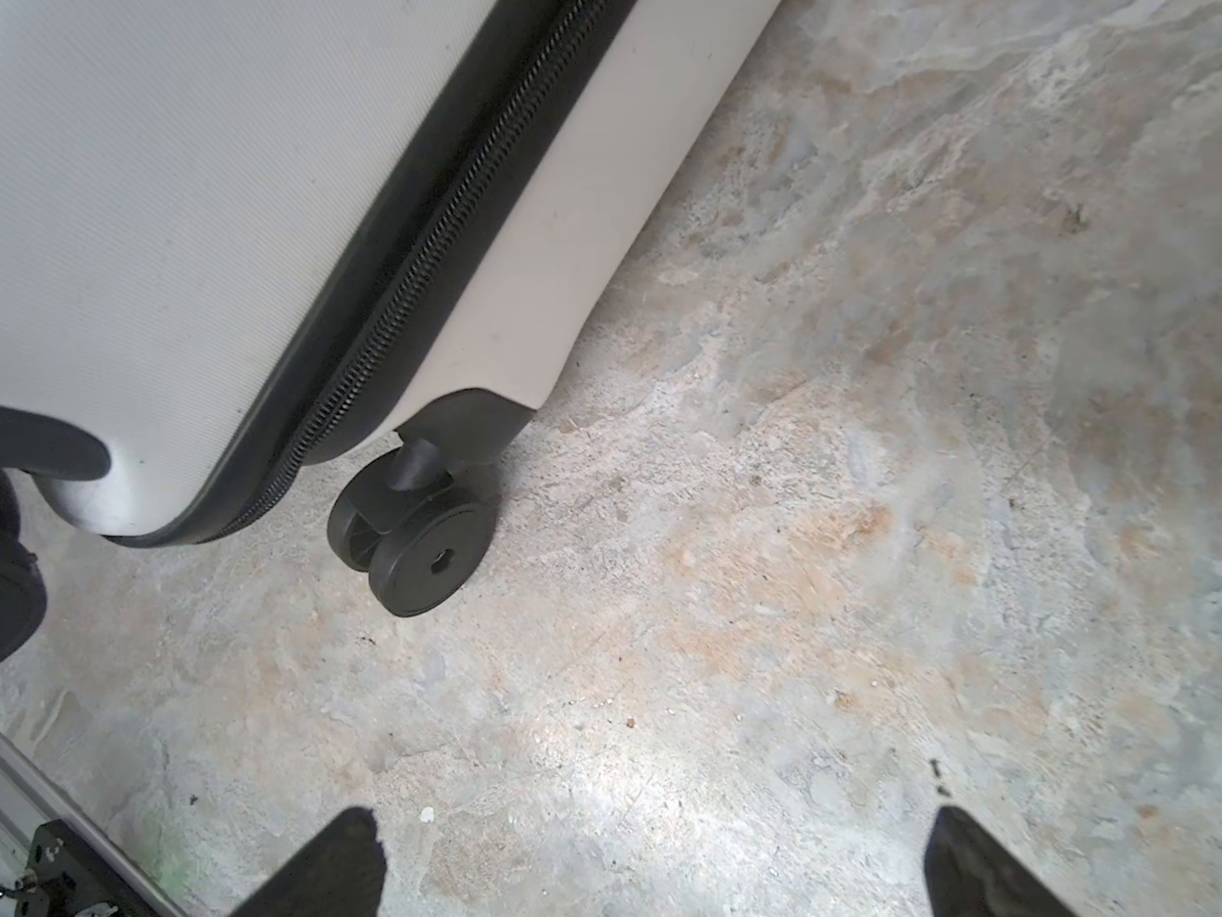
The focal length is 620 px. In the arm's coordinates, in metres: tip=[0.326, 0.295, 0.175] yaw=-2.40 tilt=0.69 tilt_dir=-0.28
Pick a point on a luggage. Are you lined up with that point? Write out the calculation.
Luggage: pixel (228, 169)
Spot straight below the gripper: (794, 672)
Gap right in the picture ≈ -0.084 m
Gap up in the picture ≈ 0.115 m
Picture right, in the arm's axes = (cos(yaw), sin(yaw)) = (cos(-2.40), sin(-2.40)) = (-0.737, -0.675)
Picture up, in the arm's axes = (-sin(yaw), cos(yaw)) = (0.675, -0.737)
Move = gap right × picture right + gap up × picture up = -0.084 × (-0.737, -0.675) + 0.115 × (0.675, -0.737) = (0.140, -0.028) m
Goal = tip + move = (0.326, 0.295) + (0.140, -0.028) = (0.466, 0.267) m
Distance to move = √(0.140² + (-0.028)²) = 0.143 m
Lined up (within 0.02 m)? 0.143 ≥ 0.02, so no
